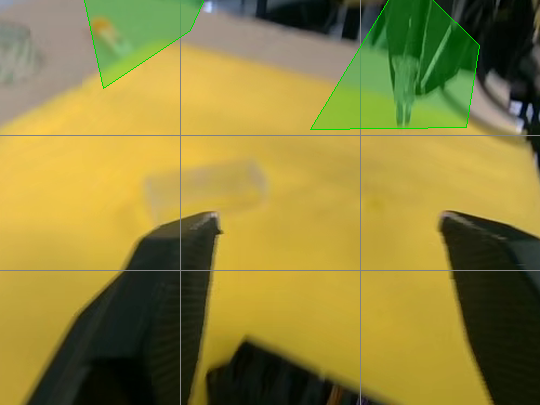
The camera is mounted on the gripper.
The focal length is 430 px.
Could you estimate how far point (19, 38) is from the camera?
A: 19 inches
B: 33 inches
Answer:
A
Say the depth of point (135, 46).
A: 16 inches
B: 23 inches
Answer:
B
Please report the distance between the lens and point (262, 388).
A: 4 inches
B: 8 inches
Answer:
B
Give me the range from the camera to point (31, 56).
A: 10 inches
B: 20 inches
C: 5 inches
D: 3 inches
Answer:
B
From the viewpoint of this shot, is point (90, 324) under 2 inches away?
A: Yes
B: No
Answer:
B
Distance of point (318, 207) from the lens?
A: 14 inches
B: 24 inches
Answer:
A
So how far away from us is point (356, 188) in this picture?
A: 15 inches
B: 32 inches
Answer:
A
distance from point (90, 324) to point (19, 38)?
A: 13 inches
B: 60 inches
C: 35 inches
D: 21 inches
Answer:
D
